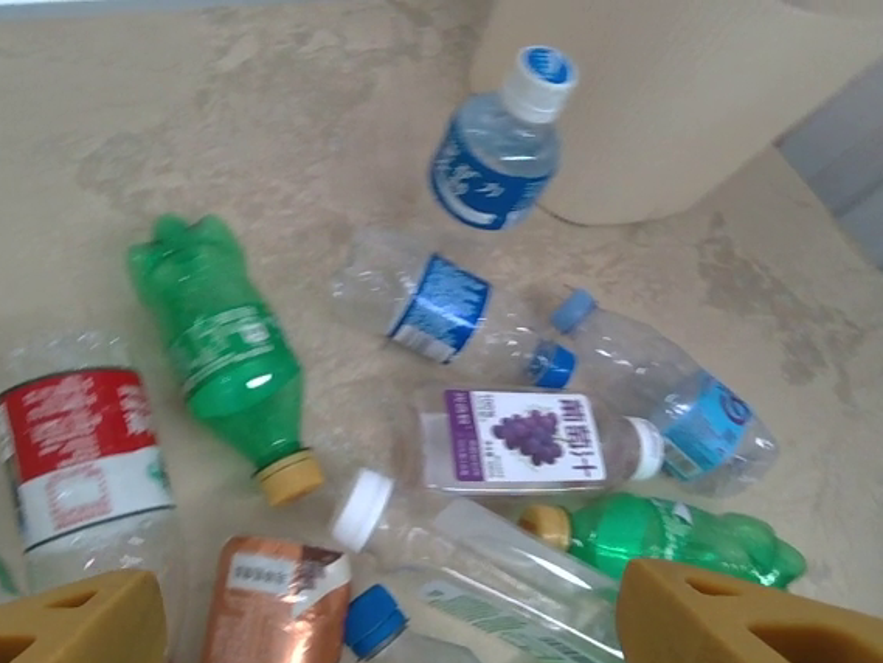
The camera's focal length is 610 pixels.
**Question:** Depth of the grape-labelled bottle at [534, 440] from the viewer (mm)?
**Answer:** 339 mm

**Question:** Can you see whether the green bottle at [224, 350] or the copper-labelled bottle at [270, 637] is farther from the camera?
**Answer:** The green bottle

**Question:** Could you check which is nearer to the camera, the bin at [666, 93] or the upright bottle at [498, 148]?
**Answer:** The upright bottle

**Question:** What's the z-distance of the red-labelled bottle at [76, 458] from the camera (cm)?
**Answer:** 24.4 cm

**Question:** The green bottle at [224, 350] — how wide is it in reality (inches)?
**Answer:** 2.2 in

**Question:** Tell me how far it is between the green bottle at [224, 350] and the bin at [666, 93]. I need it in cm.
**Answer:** 29.8 cm

